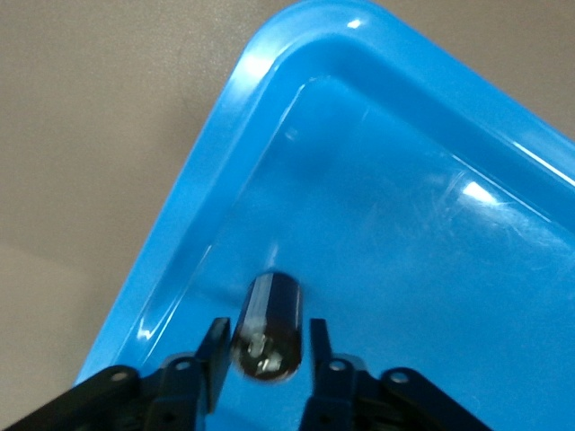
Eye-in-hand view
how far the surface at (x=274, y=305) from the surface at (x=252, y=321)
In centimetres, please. 1.3 cm
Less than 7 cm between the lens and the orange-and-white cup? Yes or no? I can't tell, because I don't see any orange-and-white cup.
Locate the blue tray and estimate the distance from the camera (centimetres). (x=404, y=225), 17.2 cm
